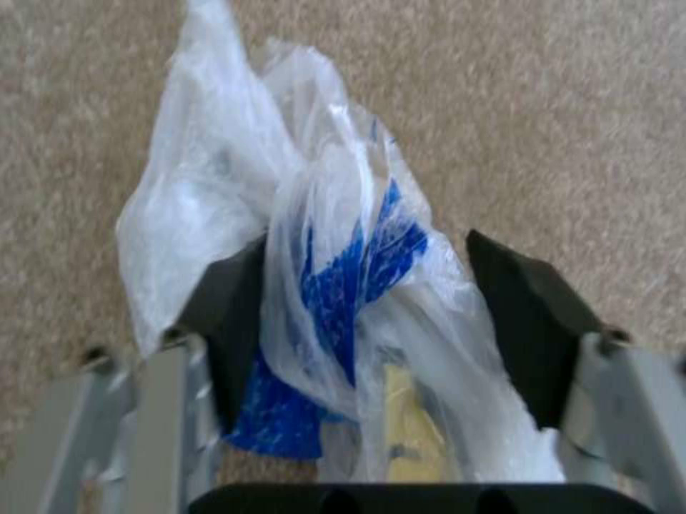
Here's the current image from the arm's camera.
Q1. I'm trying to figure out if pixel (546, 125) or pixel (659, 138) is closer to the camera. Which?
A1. Going with pixel (546, 125).

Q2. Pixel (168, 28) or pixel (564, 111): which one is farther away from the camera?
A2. I think pixel (564, 111).

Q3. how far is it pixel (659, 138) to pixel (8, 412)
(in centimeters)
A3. Roughly 48.5cm.

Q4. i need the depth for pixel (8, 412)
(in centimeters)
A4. Maybe 15.1cm.

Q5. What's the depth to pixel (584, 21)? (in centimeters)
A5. Around 30.8cm.

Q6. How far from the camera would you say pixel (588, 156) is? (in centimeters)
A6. I'd say 28.3cm.

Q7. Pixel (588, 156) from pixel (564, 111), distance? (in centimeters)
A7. Somewhere around 3.5cm.

